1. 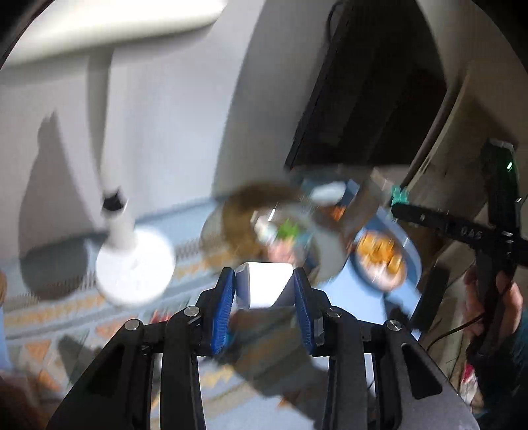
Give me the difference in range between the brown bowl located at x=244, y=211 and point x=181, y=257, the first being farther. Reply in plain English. 3.7 inches behind.
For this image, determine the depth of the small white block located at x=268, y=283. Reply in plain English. The small white block located at x=268, y=283 sits about 4.3 inches away.
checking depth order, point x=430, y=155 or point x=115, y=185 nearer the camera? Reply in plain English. Point x=115, y=185 is in front.
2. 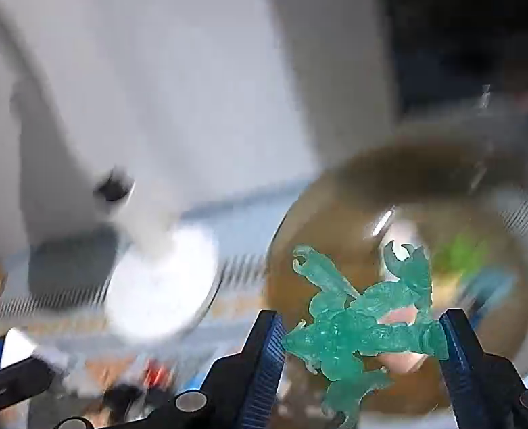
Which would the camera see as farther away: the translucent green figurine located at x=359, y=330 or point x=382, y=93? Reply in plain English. Point x=382, y=93 is the farther one.
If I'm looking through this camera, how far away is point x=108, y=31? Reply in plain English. Estimated at 14.4 inches.
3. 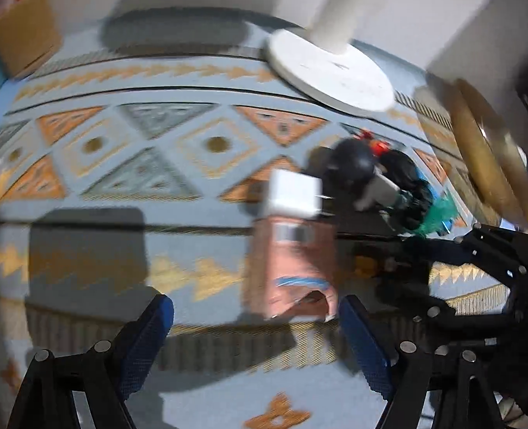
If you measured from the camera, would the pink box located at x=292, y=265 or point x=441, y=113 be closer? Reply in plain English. Looks like the pink box located at x=292, y=265.
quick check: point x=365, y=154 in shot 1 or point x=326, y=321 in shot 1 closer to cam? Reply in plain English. Pretty sure it's point x=326, y=321 in shot 1.
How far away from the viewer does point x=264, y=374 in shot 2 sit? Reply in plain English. It's roughly 3.9 inches from the lens.
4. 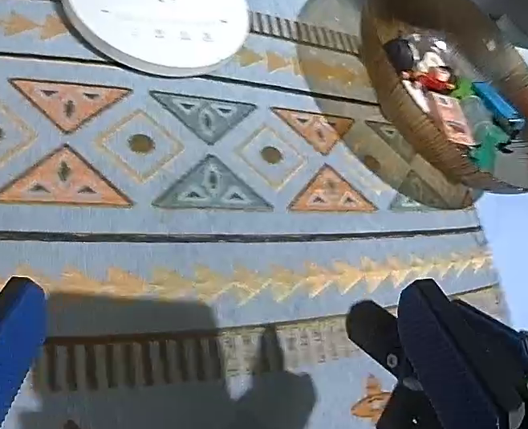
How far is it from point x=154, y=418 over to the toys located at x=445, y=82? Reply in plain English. approx 15.3 inches
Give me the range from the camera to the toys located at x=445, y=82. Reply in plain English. Close to 17.7 inches.
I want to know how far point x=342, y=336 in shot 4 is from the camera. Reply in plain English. Looks like 13.1 inches.
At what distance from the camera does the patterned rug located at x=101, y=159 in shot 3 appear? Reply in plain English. Its depth is about 5.7 inches.
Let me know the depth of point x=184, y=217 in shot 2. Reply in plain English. About 21.8 inches from the camera.
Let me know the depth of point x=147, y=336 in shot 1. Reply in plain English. It's about 2.4 inches away.
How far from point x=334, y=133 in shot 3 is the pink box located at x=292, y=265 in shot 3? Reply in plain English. They're about 5.3 inches apart.
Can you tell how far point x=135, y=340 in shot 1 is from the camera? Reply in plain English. Close to 2.1 inches.
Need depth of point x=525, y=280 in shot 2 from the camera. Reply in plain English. Estimated at 12.9 inches.
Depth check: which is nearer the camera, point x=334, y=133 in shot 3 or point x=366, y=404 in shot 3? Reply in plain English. The closer one is point x=366, y=404 in shot 3.
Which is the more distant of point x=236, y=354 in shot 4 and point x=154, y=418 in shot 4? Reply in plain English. point x=236, y=354 in shot 4
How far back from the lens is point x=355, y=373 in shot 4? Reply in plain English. About 12.8 inches.
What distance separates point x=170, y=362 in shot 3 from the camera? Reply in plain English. 4.4 inches from the camera.
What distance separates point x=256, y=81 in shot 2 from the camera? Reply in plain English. Approximately 15.6 inches.
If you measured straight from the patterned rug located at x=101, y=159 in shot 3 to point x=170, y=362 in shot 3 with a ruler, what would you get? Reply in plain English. ~5.8 inches
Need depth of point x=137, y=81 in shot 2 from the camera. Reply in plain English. 16.0 inches.
